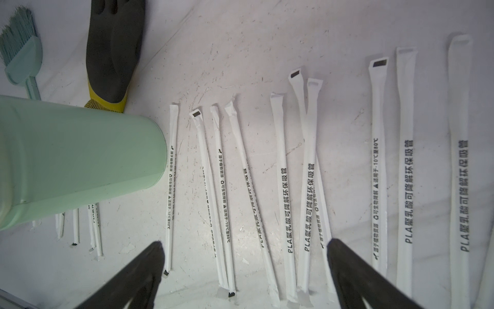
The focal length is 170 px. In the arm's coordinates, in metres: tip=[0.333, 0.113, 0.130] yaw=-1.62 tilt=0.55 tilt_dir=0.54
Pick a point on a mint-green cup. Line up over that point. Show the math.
Mint-green cup: at (78, 156)
Spot straight below the gripper: (276, 196)
Gap right in the picture ≈ -0.158 m
Gap up in the picture ≈ 0.044 m
Picture right, in the arm's axes = (cos(yaw), sin(yaw)) = (cos(-1.62), sin(-1.62)) = (-0.049, -0.999)
Picture up, in the arm's axes = (-sin(yaw), cos(yaw)) = (0.999, -0.049)
Move = gap right · picture right + gap up · picture up = -0.158 · (-0.049, -0.999) + 0.044 · (0.999, -0.049) = (0.052, 0.156) m
New position = tip + move = (0.333, 0.113) + (0.052, 0.156) = (0.385, 0.269) m
Length of the move = √(0.052² + 0.156²) = 0.164 m
Lined up to begin with (within 0.02 m)? 0.164 ≥ 0.02, so no
